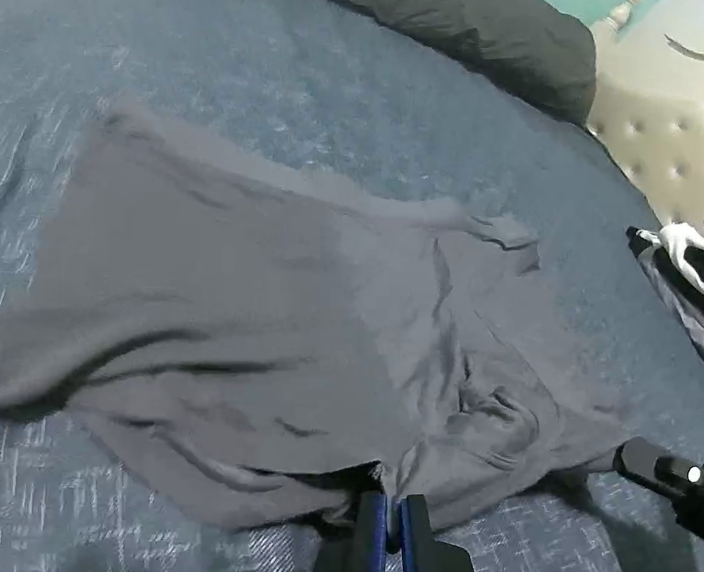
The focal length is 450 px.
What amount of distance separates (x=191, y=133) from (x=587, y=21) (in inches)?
57.67

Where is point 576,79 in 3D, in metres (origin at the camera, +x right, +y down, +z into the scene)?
(0.565, -0.585, 1.026)

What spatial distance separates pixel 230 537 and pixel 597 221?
2.398 ft

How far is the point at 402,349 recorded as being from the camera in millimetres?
240

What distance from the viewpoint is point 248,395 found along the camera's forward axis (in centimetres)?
17.3

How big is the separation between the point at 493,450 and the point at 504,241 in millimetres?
243

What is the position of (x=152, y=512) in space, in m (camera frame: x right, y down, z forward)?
(-0.067, 0.069, 0.125)

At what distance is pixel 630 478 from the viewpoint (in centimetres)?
16.2

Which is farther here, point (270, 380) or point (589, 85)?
point (589, 85)

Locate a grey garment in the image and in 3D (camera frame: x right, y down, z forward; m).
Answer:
(271, 324), at (-0.037, 0.017, 0.205)

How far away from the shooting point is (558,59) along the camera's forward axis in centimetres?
99.0

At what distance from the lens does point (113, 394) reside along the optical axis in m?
0.14

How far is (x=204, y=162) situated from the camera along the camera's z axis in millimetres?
263

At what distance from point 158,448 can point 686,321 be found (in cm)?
71.0

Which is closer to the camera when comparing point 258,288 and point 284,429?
point 284,429

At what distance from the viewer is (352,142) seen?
1.272ft

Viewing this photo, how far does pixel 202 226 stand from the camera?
229mm

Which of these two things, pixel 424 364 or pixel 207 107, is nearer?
pixel 424 364
